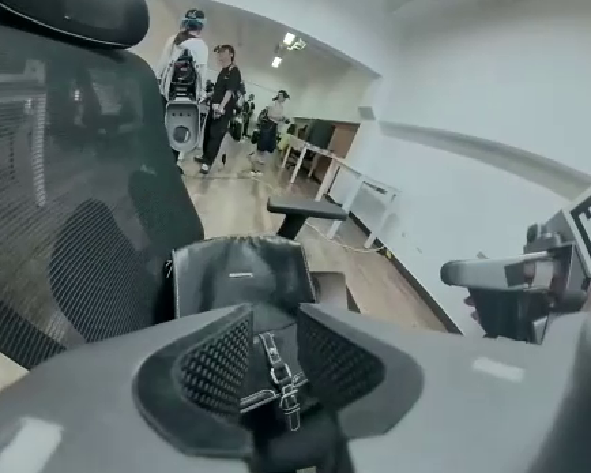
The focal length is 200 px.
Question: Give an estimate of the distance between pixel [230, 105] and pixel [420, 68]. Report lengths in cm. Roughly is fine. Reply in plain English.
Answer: 242 cm or so.

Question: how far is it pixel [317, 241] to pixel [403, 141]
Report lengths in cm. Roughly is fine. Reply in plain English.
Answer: Estimated: 170 cm.

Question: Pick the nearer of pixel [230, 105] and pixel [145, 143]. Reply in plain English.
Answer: That's pixel [145, 143].

